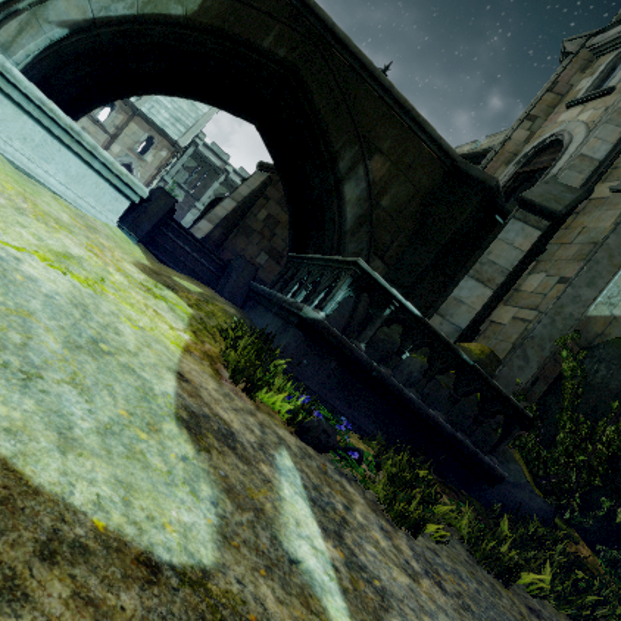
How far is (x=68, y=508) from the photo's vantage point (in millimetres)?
1426

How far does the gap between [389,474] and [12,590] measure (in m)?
4.63

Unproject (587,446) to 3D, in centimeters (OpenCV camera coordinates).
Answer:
(472, 236, 855)

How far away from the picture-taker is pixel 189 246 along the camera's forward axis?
388 inches

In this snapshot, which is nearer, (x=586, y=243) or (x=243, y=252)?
(x=586, y=243)

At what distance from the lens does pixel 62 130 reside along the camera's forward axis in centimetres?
643

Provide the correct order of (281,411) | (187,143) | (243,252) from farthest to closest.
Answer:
(187,143)
(243,252)
(281,411)

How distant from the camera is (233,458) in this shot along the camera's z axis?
2.91 m

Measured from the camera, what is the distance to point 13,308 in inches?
93.4

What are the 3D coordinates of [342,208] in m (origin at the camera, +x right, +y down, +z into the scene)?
(0.62, -2.15, 10.14)

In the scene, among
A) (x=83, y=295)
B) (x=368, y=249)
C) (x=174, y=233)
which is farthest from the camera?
(x=368, y=249)

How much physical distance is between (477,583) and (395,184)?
8.05m

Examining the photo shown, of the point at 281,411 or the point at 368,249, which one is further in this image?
the point at 368,249

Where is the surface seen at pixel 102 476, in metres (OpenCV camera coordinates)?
(-0.80, 0.64, 1.72)

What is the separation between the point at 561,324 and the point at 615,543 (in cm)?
379

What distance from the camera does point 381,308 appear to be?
656 centimetres

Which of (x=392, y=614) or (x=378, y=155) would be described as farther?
(x=378, y=155)

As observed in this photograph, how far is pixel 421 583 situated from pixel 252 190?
1517 centimetres

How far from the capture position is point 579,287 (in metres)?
9.21

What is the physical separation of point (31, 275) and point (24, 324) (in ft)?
2.63

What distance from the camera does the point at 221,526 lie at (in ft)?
6.98

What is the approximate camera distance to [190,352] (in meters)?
4.27

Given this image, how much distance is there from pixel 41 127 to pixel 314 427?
5.57 meters
